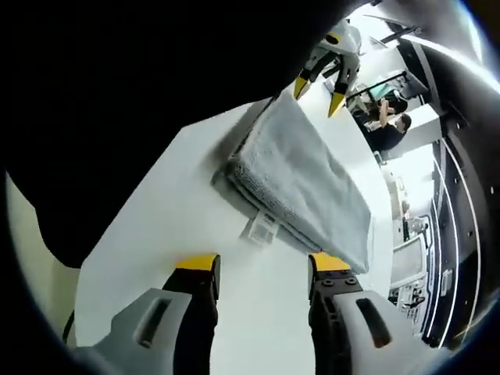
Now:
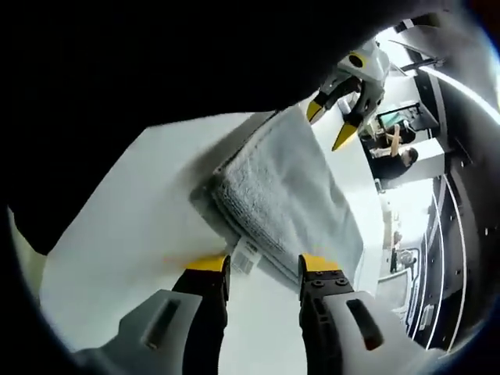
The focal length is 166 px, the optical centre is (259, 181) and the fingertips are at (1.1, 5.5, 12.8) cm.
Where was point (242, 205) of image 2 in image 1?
[257, 180]
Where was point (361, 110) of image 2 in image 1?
[344, 79]
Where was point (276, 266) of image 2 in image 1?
[293, 233]
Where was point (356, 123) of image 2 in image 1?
[343, 90]
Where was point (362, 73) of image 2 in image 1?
[338, 48]
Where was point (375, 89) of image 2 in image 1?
[353, 60]
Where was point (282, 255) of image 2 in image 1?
[296, 220]
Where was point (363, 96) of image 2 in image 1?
[343, 68]
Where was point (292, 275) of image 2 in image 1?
[308, 240]
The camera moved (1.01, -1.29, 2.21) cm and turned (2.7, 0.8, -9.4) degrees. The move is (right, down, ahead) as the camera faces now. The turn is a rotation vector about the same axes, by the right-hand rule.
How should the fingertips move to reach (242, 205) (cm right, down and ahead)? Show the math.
Match in image 1: (257, 180)
Lens distortion: small
Without the rotation = (257, 180) rotated by (-2.7, -0.8, 9.4) degrees = (254, 187)
Shift in y = 187 - 205 = -18 px
Pixels from centre = 187 - 181 = 6 px
Depth = (focal length * move down - pixels from centre * move ahead) / shift = (166 * (-1.29) - 6 * 2.21) / (-18) = (-214.14 - 13.26) / (-18) = -227.4 / (-18) = 12.6 cm
Right of the camera = (x - centre x) * depth / focal length = (242 - 259) * 12.6 / 166 = -1.3 cm
Down from the camera = (y - centre y) * depth / focal length = (205 - 181) * 12.6 / 166 = 1.8 cm
From the fingertips = (right, down, depth) - fingertips = (-1.3, 1.8, 12.6) - (1.1, 5.5, 12.8) = (-2.4, -3.7, -0.2) cm
Is that point where the fingertips would close? no
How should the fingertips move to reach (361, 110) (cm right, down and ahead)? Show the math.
Match in image 1: (344, 79)
Lens distortion: too large to triangulate
Depth by eye ~ 18.0 cm
Right of the camera ~ 14.0 cm
Down from the camera ~ -9.8 cm
From the fingertips = (right, down, depth) - fingertips = (14.0, -9.8, 18.0) - (1.1, 5.5, 12.8) = (12.9, -15.3, 5.2) cm
Is that point where the fingertips would close? no
